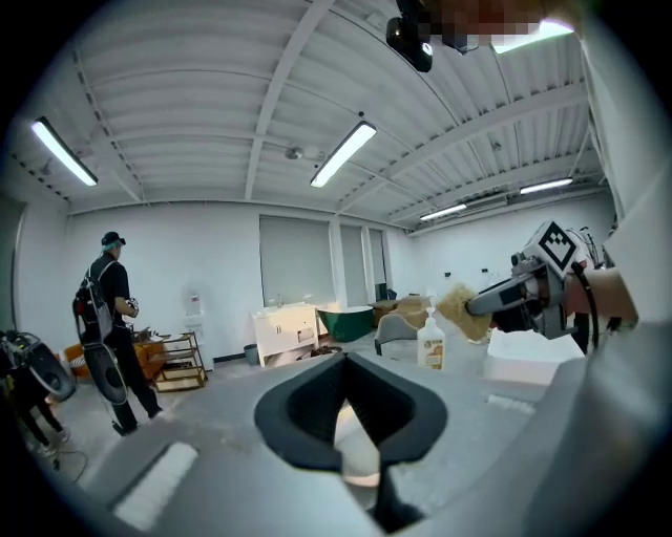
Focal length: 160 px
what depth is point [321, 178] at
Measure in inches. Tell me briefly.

From the viewpoint of this photo, point [321, 178] is 74 in away.

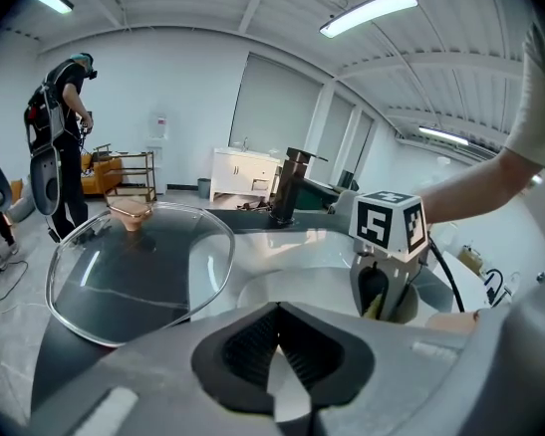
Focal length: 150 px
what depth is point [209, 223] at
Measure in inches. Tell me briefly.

From the viewpoint of this photo, point [209, 223] is 11 in away.

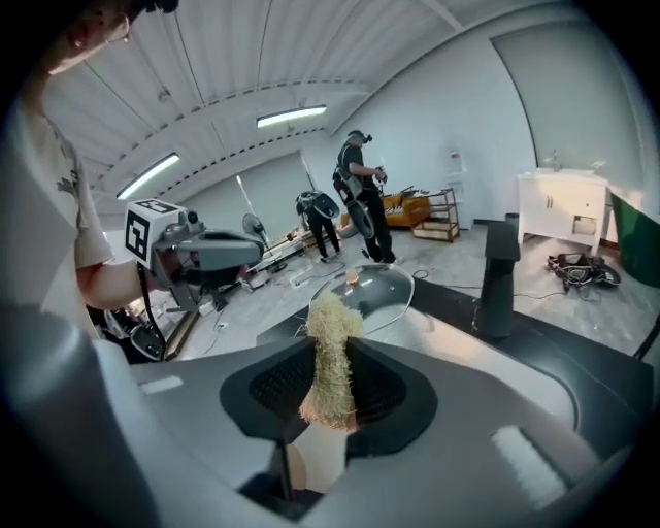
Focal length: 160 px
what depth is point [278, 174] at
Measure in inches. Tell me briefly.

From the viewpoint of this photo, point [278, 174] is 143 in away.

